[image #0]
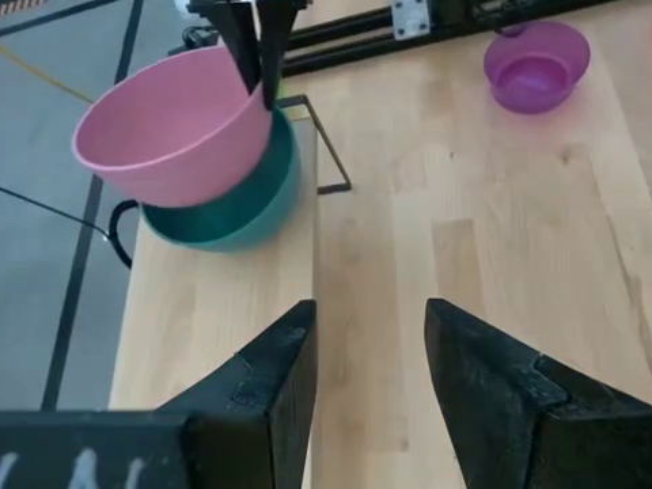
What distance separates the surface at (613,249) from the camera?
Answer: About 45.8 centimeters from the camera.
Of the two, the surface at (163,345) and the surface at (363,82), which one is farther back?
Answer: The surface at (363,82) is deeper.
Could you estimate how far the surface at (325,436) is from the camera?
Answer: Maybe 47.2 centimeters.
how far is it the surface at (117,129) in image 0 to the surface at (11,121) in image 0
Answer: My estimate is 246.6 centimeters.
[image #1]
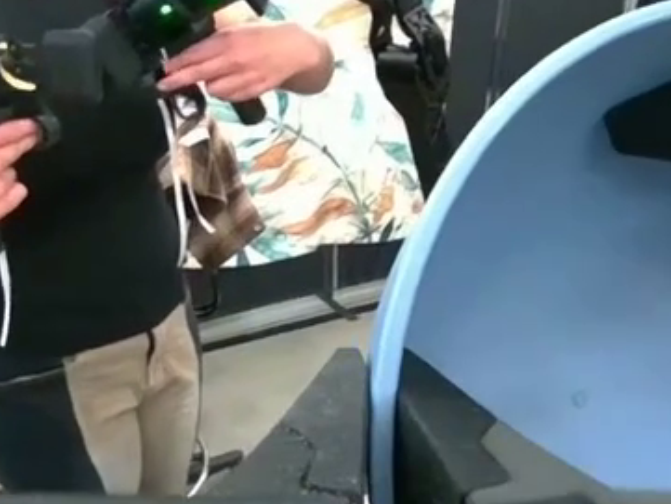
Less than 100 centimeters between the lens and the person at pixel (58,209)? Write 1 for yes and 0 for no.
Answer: 1
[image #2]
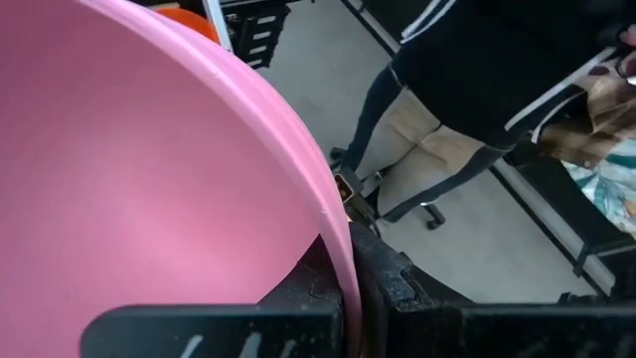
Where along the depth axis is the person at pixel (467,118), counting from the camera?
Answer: The camera is 65.5 centimeters from the person at pixel (467,118).
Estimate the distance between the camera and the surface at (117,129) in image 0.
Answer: Approximately 36.0 centimeters.
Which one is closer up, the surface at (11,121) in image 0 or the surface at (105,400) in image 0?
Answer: The surface at (105,400) in image 0 is closer to the camera.
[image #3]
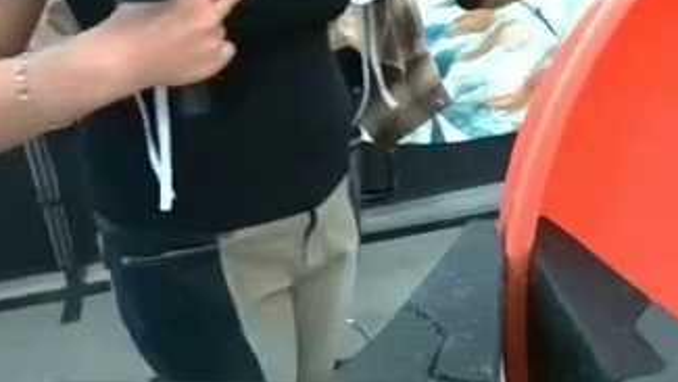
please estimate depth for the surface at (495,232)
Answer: About 9.8 centimeters from the camera.
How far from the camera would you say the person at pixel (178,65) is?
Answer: I'd estimate 50.5 centimeters.
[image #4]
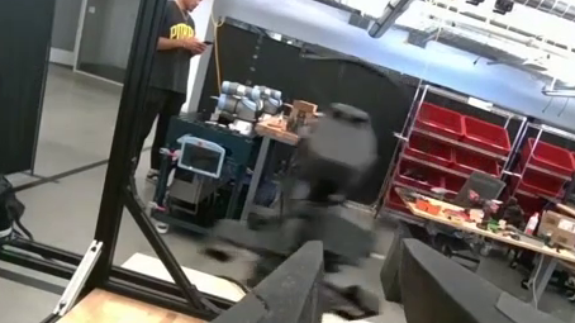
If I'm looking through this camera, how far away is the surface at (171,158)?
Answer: That's 303.6 centimeters.
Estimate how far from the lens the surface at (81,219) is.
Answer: Around 294.4 centimeters.
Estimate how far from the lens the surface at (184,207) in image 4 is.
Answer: Close to 320.1 centimeters.
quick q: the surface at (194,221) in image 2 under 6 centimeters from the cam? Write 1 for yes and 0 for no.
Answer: 0
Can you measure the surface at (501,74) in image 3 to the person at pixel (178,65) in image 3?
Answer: Straight line: 179.6 centimeters.
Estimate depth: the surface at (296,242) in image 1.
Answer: 237.3 centimeters from the camera.
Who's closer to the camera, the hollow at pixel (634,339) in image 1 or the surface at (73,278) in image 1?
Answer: I'd say the hollow at pixel (634,339) in image 1.
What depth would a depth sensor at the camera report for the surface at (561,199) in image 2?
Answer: Roughly 181.1 centimeters from the viewpoint.
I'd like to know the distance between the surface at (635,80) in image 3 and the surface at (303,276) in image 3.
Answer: That's roughly 74.2 centimeters.
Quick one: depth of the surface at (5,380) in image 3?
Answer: It's about 180.5 centimeters away.
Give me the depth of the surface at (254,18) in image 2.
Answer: Approximately 67.5 centimeters.
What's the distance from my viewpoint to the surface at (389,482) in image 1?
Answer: Looks like 8.4 centimeters.
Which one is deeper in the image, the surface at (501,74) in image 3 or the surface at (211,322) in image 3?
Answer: The surface at (501,74) in image 3 is further away.
